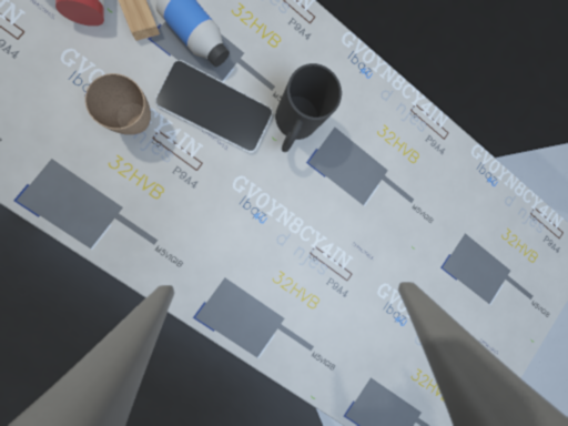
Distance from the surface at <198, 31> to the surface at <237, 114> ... 116 mm
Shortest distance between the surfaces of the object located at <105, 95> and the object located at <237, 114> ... 12 mm
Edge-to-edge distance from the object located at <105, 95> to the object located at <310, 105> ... 170 mm
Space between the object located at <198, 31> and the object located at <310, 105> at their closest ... 96 mm
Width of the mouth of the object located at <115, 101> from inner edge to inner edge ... 64 mm
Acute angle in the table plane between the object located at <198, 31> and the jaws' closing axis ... 49°
